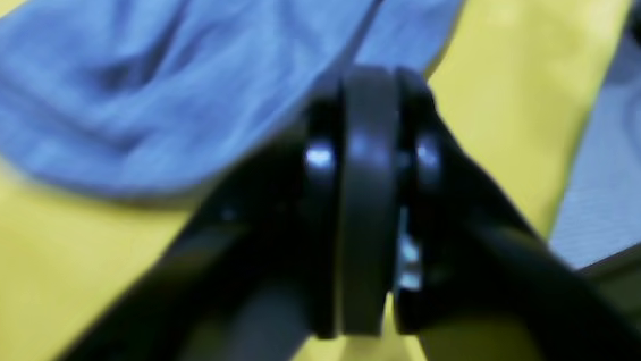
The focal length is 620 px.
**Question:** From where this photo was taken, how far away is the spot at (335, 318) in centimeters?
**Answer:** ~10.7 centimetres

**Question:** Is the spot at (119, 253) less than 10 centimetres away from where the picture was taken? Answer yes or no.
**Answer:** no

**Question:** For this image, is the spot at (202, 154) less than 39 centimetres away from the camera? Answer yes or no.
**Answer:** yes

**Question:** Estimate the distance that separates the spot at (523, 84) and the spot at (119, 253). In centimeters, please.
**Answer:** ~20.7 centimetres

**Question:** How far does the camera sit from the spot at (532, 198) in centimeters?
**Answer:** ~28.4 centimetres

